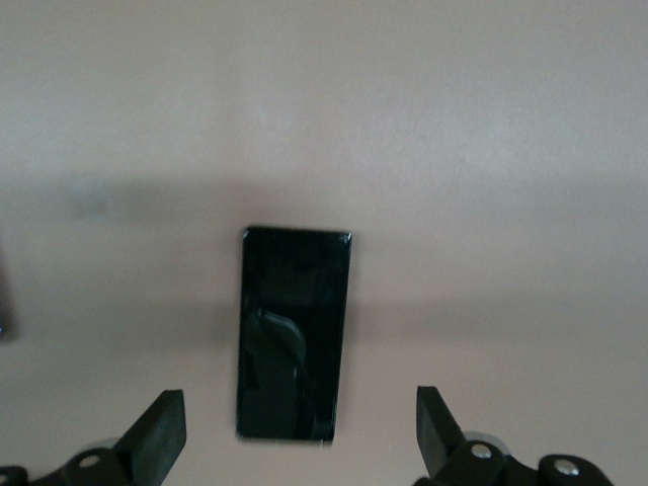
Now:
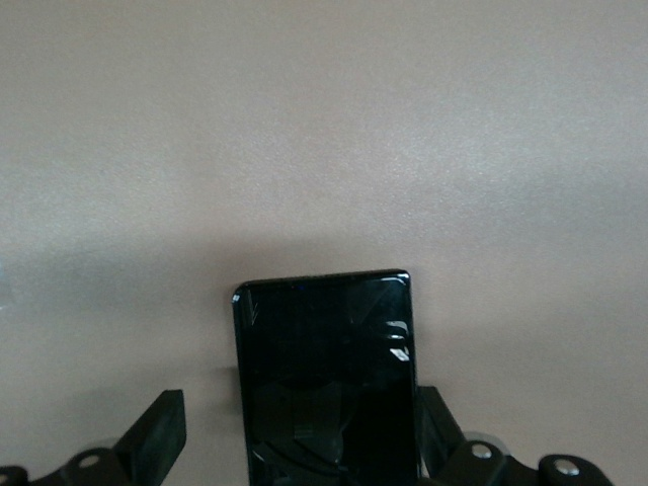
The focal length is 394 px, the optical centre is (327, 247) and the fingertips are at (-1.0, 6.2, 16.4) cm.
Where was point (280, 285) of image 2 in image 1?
[273, 230]
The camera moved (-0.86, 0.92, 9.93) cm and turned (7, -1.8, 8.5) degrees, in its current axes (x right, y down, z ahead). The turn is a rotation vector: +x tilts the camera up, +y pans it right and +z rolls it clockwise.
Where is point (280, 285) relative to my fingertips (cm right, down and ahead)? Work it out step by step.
Match in image 1: (273, 230)
Lens distortion: small
Corrected for the turn = (273, 230) rotated by (-7, 1.8, -8.5) degrees = (287, 285)
Parallax in x = 287 - 280 = 7 px, too small to triangulate
Depth ≈ 15.6 cm
Right of the camera = (x - centre x) × depth / focal length = (280 - 327) × 15.6 / 394 = -1.9 cm
Down from the camera = (y - centre y) × depth / focal length = (285 - 247) × 15.6 / 394 = 1.5 cm
Offset = (right, down, depth) - fingertips = (-1.9, 1.5, 15.6) - (-1.0, 6.2, 16.4) = (-0.9, -4.7, -0.8) cm
If I closed now, would that point be between the fingertips? no
